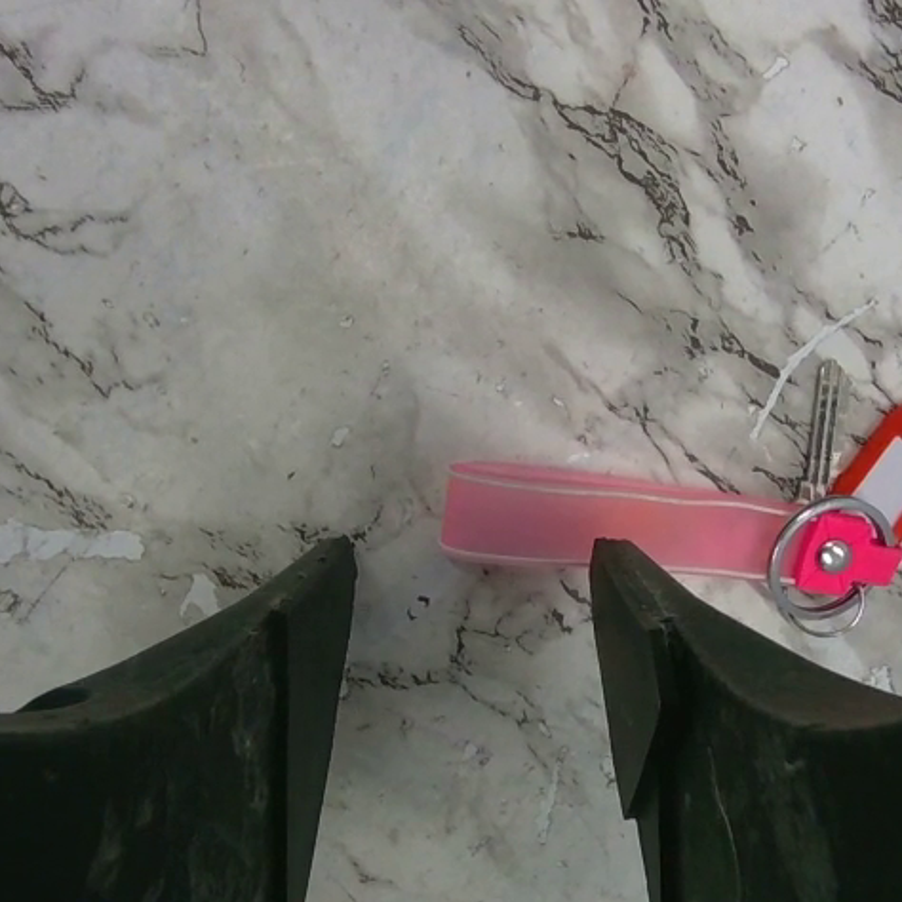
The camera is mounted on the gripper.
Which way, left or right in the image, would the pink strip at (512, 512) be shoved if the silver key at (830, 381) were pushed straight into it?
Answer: left
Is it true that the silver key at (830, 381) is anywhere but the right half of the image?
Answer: no
